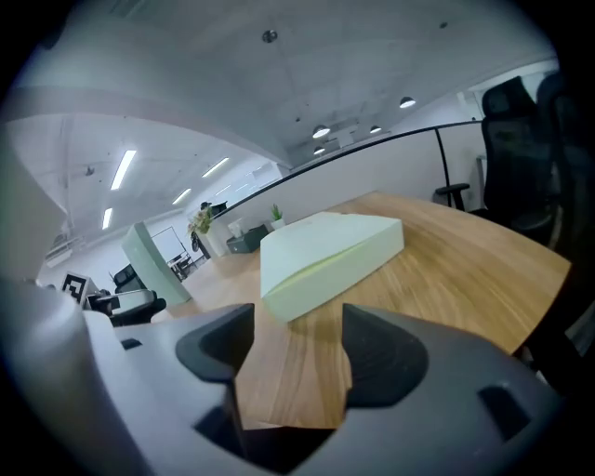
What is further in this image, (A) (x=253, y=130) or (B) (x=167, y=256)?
(B) (x=167, y=256)

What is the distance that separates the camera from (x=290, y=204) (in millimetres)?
774

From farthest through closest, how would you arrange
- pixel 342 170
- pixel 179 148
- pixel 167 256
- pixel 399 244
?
pixel 167 256
pixel 179 148
pixel 342 170
pixel 399 244

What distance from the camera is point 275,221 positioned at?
26.85 inches

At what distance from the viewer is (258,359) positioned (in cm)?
14.1

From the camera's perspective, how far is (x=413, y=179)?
2.085 ft

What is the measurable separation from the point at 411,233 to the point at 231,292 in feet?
1.486

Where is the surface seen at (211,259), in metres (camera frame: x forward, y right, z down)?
(0.876, -0.598, 0.176)

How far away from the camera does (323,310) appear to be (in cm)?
18.2

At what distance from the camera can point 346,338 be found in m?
0.080

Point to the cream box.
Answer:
(325, 253)

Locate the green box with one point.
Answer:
(153, 266)

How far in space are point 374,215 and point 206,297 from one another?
0.583 metres

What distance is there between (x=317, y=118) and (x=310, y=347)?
546.9cm

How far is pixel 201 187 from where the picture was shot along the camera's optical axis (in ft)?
16.528

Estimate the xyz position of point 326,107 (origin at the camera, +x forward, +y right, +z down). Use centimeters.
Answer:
(332.7, 89.0, -386.5)

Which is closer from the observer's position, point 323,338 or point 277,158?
point 323,338

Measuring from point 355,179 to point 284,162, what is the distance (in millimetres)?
5068

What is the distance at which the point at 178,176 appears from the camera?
12.814ft
